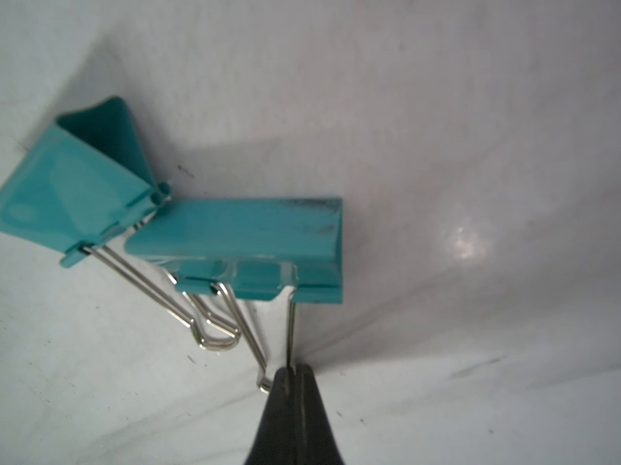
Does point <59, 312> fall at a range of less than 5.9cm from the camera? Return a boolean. false
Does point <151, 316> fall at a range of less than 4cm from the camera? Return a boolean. false
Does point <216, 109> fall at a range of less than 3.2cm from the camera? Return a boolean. false
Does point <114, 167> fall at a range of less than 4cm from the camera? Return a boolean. false
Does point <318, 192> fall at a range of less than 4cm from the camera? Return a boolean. false
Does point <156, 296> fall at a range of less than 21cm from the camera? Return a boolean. true
